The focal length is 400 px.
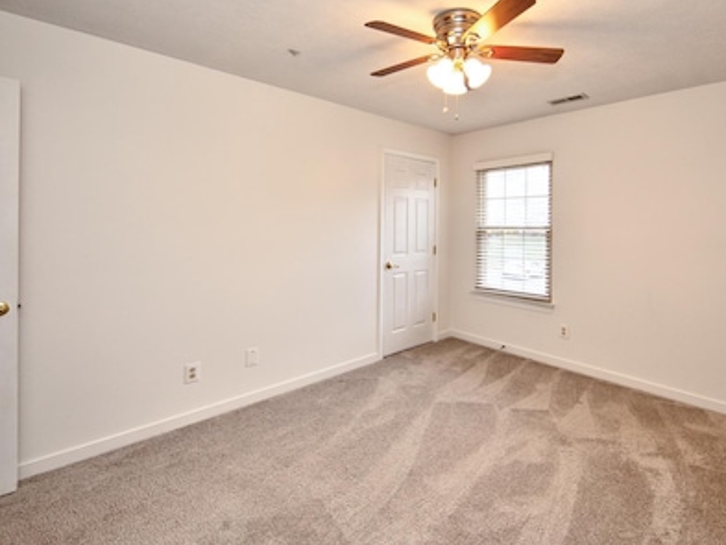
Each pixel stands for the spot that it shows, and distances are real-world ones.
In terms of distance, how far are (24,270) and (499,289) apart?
376cm

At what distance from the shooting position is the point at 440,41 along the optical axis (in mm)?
1834

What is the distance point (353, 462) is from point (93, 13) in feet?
9.26

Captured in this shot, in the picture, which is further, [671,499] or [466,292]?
[466,292]

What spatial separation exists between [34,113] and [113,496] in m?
2.06

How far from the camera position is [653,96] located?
2817mm

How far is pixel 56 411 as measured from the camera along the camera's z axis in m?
2.60

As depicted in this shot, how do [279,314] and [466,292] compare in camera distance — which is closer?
[279,314]

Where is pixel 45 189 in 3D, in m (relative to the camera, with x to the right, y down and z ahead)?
(-1.72, -0.49, 2.43)

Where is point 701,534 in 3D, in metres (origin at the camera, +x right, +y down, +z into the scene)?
(1.51, 1.15, 1.72)

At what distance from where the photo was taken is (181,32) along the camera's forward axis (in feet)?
7.56

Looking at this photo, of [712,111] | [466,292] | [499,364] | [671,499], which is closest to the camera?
[671,499]

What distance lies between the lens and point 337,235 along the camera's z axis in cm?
368

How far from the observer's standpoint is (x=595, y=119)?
3.19 metres

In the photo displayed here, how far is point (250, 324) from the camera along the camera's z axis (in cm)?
326

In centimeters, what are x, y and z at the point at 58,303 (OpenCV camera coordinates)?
(-168, 15, 255)

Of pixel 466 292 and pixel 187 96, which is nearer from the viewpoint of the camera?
pixel 187 96

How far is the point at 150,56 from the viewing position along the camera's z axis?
262cm

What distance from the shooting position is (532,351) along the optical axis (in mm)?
3926

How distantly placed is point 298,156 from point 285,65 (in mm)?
784

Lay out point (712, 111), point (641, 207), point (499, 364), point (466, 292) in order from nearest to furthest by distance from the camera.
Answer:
point (712, 111) → point (641, 207) → point (499, 364) → point (466, 292)

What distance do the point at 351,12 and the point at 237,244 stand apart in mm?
1849

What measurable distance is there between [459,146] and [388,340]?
7.61 feet
